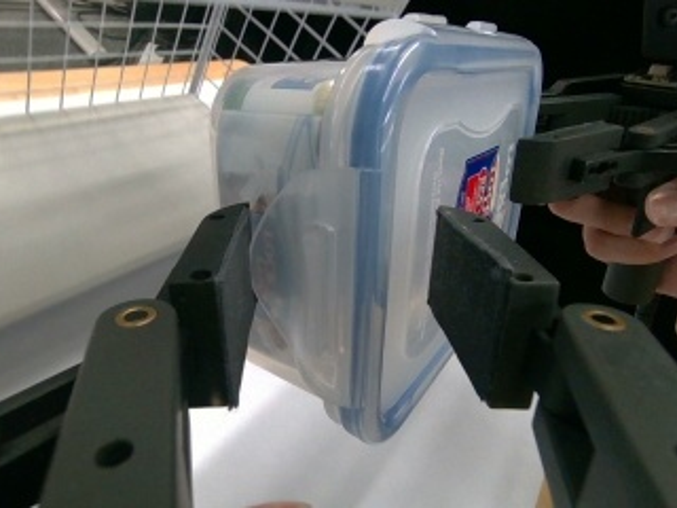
- distance from camera to pixel (254, 202): 12 centimeters
- real distance pixel (350, 159) to pixel (254, 202): 4 centimeters
- pixel (9, 98) camera distance: 33 centimeters
- pixel (354, 405) depth (from camera): 12 centimeters
- line length pixel (354, 405) to pixel (426, 109): 8 centimeters
- pixel (15, 109) / pixel (474, 473) distance: 43 centimeters
